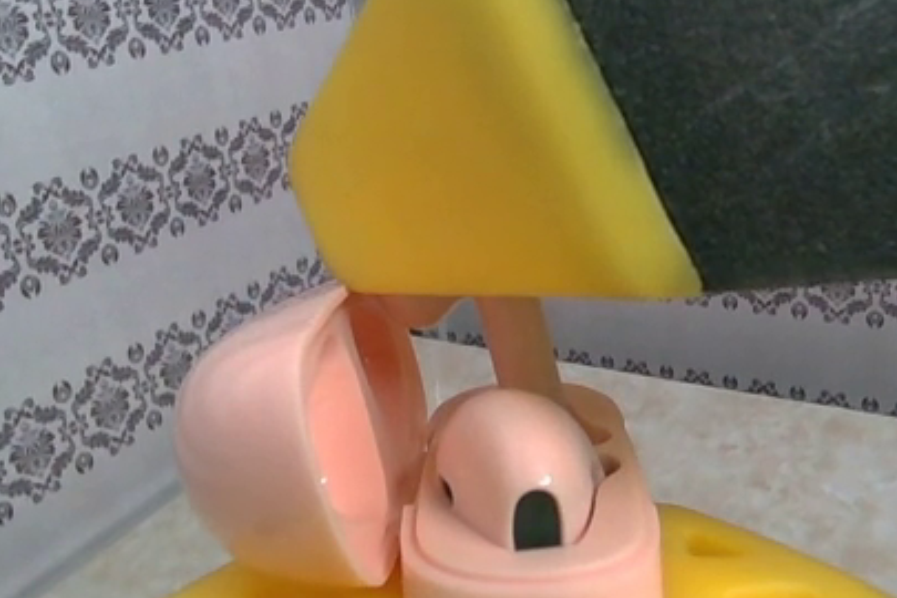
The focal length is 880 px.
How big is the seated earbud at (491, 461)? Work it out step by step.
Physical span ≈ 1.4 cm
Opposite edges: (435, 443), (595, 496)
Span in the image = √((595 - 435)² + (496 - 443)²) = 169 px
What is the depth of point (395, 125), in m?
0.069
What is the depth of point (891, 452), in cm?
60.1
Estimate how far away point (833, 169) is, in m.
0.056
